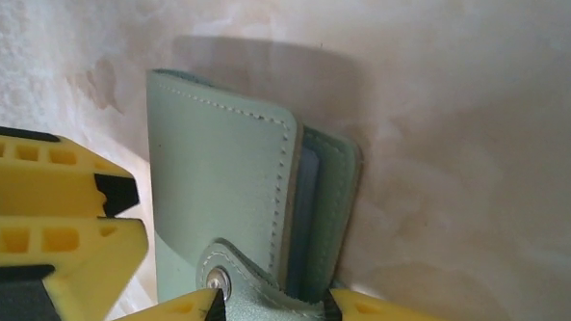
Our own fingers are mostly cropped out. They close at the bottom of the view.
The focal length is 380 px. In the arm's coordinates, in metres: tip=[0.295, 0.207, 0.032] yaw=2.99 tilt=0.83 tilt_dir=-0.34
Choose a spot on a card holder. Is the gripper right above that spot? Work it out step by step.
Card holder: pixel (239, 169)
Spot straight below the gripper: (276, 306)
Gap right in the image ≈ -0.016 m
Gap up in the image ≈ 0.032 m
Image right, in the arm's axes = (cos(yaw), sin(yaw)) = (cos(2.99), sin(2.99)) = (-0.989, 0.151)
Image up, in the arm's axes = (-sin(yaw), cos(yaw)) = (-0.151, -0.989)
Move = gap right × image right + gap up × image up = -0.016 × (-0.989, 0.151) + 0.032 × (-0.151, -0.989) = (0.011, -0.034) m
Goal = tip + move = (0.295, 0.207) + (0.011, -0.034) = (0.306, 0.173) m
Distance to move = √(0.011² + (-0.034)²) = 0.036 m
Lined up (within 0.02 m)? 0.036 ≥ 0.02, so no
